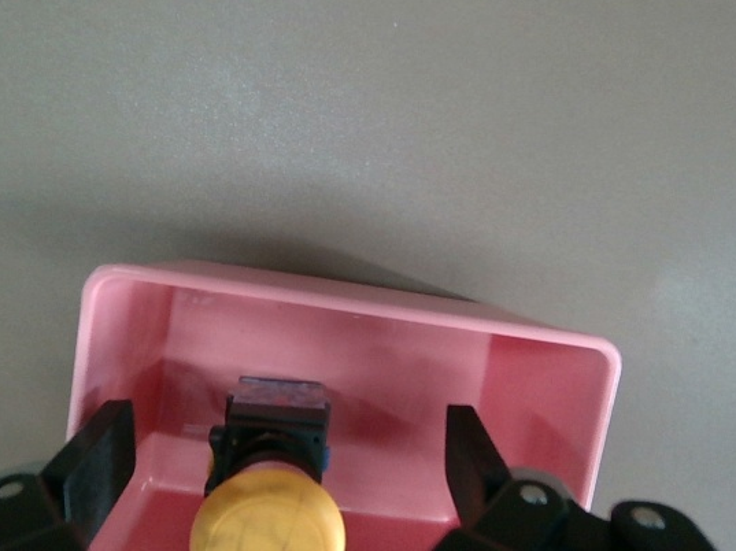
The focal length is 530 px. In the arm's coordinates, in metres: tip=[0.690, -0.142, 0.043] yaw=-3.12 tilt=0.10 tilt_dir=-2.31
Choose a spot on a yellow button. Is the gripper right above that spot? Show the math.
Yellow button: pixel (269, 517)
Going straight down, the gripper lands at: (294, 417)
Offset right in the picture ≈ -0.006 m
Offset up in the picture ≈ -0.009 m
Picture right, in the arm's axes = (cos(yaw), sin(yaw)) = (cos(-3.12), sin(-3.12)) = (-1.000, -0.022)
Picture up, in the arm's axes = (-sin(yaw), cos(yaw)) = (0.022, -1.000)
Move = offset right × picture right + offset up × picture up = -0.006 × (-1.000, -0.022) + (-0.009) × (0.022, -1.000) = (0.006, 0.009) m
Goal = tip + move = (0.690, -0.142) + (0.006, 0.009) = (0.696, -0.133) m
Distance to move = √(0.006² + 0.009²) = 0.011 m
Lined up (within 0.02 m)? 0.011 < 0.02, so yes
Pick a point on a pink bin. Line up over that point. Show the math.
Pink bin: pixel (340, 300)
Going straight down, the gripper lands at: (294, 417)
Offset right in the picture ≈ 0.013 m
Offset up in the picture ≈ 0.040 m
Picture right, in the arm's axes = (cos(yaw), sin(yaw)) = (cos(-3.12), sin(-3.12)) = (-1.000, -0.022)
Picture up, in the arm's axes = (-sin(yaw), cos(yaw)) = (0.022, -1.000)
Move = offset right × picture right + offset up × picture up = 0.013 × (-1.000, -0.022) + 0.040 × (0.022, -1.000) = (-0.012, -0.040) m
Goal = tip + move = (0.690, -0.142) + (-0.012, -0.040) = (0.678, -0.182) m
Distance to move = √((-0.012)² + (-0.040)²) = 0.042 m
Lined up to begin with (within 0.02 m)? 0.042 ≥ 0.02, so no
